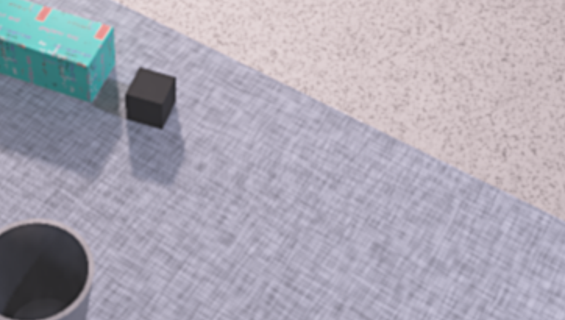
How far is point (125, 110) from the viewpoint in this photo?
727mm

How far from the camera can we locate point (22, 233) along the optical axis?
0.583 meters

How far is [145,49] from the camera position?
2.573 ft

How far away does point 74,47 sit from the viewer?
720 mm

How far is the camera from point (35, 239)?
590 millimetres
